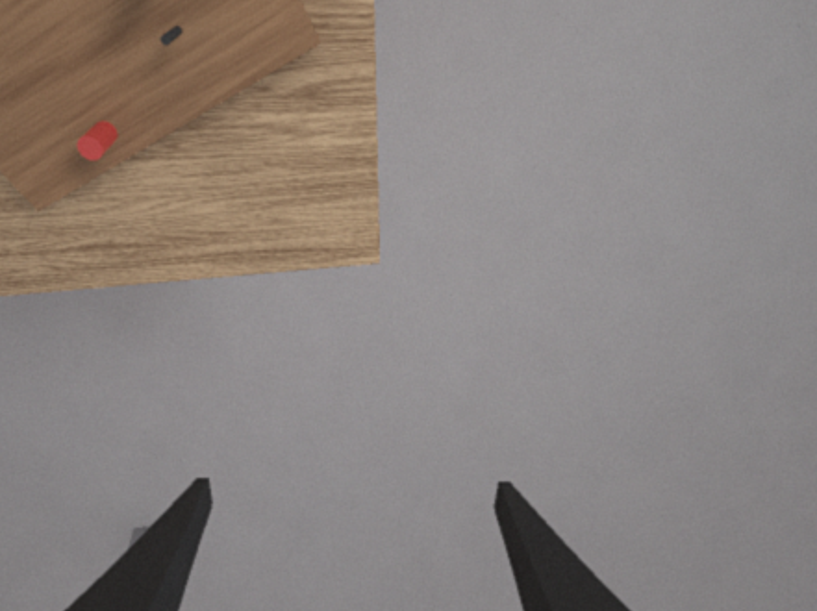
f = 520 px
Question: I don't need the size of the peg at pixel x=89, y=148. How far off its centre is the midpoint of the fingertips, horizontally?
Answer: 132 millimeters

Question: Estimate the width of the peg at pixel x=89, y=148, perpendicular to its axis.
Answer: 13 millimeters

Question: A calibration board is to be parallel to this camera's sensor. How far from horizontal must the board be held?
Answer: 35°

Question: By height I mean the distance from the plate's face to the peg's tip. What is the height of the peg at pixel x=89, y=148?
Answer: 31 millimeters

